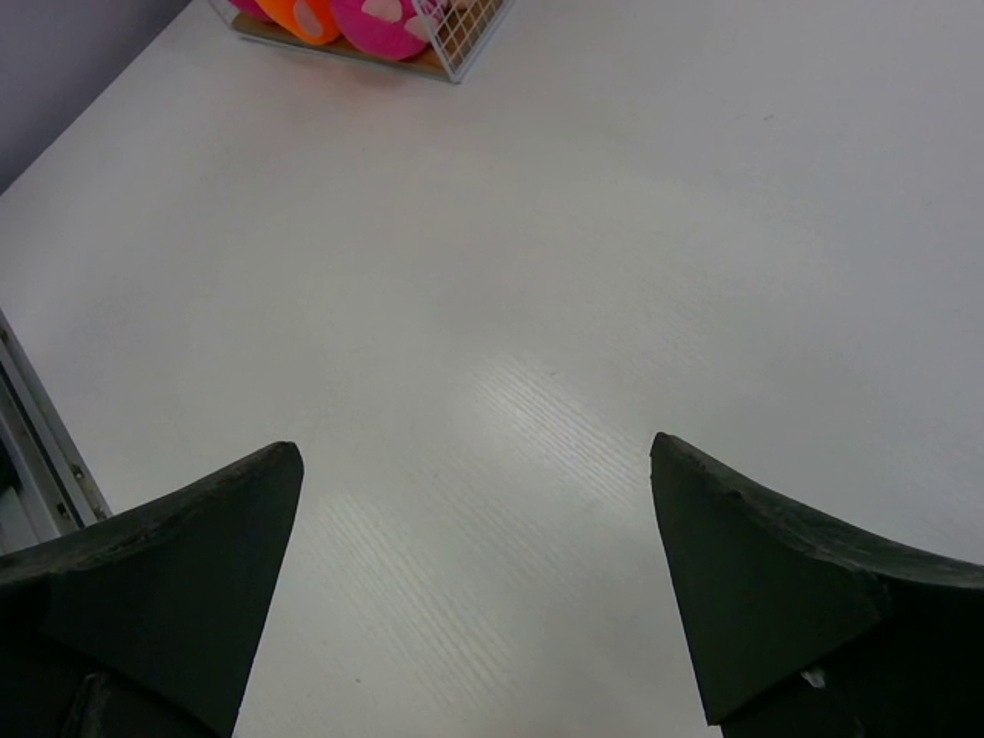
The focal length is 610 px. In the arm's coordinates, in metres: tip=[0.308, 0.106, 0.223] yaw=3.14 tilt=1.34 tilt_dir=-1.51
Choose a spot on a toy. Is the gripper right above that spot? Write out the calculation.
Toy: pixel (388, 29)
Going straight down, the gripper lands at: (601, 569)
Offset right in the picture ≈ -0.114 m
Offset up in the picture ≈ 0.388 m
Picture right, in the arm's axes = (cos(yaw), sin(yaw)) = (cos(3.14), sin(3.14)) = (-1.000, 0.002)
Picture up, in the arm's axes = (-sin(yaw), cos(yaw)) = (-0.002, -1.000)
Move = offset right × picture right + offset up × picture up = -0.114 × (-1.000, 0.002) + 0.388 × (-0.002, -1.000) = (0.113, -0.388) m
Target = tip + move = (0.308, 0.106) + (0.113, -0.388) = (0.421, -0.282) m
Distance to move = √(0.113² + (-0.388)²) = 0.404 m
Lined up (within 0.02 m)? 0.404 ≥ 0.02, so no
